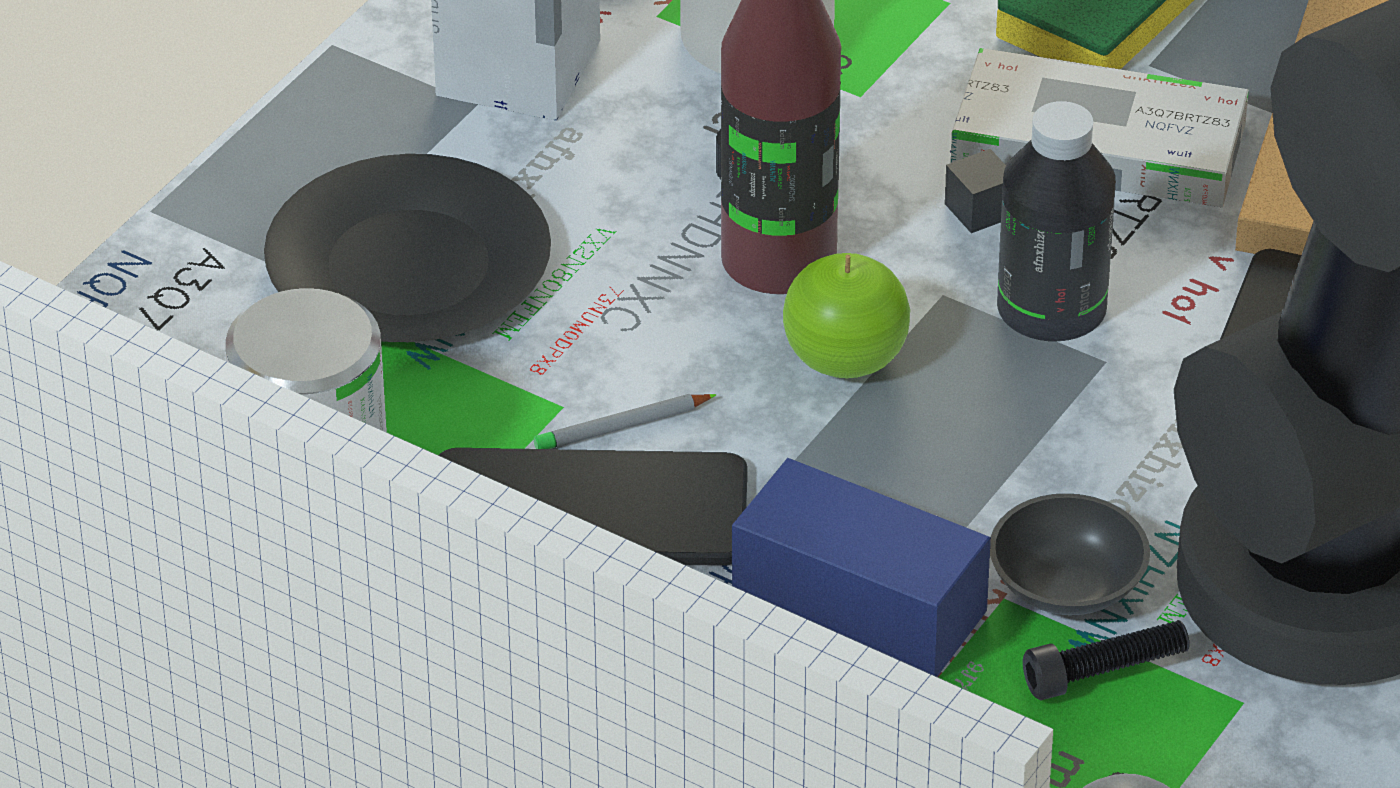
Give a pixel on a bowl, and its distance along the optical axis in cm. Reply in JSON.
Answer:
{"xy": [1069, 553], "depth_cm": 244.6}

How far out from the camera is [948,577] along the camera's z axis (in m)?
2.37

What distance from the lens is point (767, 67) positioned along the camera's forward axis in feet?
8.19

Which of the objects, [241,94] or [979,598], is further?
[241,94]

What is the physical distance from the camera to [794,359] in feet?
8.38

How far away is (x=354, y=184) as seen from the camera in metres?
2.64

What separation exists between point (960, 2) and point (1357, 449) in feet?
1.80

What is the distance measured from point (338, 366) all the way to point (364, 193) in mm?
262

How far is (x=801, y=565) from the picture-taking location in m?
2.39

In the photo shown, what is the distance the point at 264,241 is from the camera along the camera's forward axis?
2.62 meters

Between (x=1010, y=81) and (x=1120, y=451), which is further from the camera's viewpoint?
(x=1010, y=81)

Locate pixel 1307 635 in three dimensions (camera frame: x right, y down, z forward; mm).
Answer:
(284, 113, 2364)

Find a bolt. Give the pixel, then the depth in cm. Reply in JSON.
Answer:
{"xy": [1099, 657], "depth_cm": 237.7}

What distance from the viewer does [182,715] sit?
2.02 metres

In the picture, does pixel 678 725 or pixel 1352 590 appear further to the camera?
pixel 1352 590

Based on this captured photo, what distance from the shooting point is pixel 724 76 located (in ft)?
8.27

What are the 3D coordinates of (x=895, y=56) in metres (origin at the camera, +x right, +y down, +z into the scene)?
(0.106, -0.183, 2.733)

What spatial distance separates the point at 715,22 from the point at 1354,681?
1.810 feet

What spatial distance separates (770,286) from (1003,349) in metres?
0.12
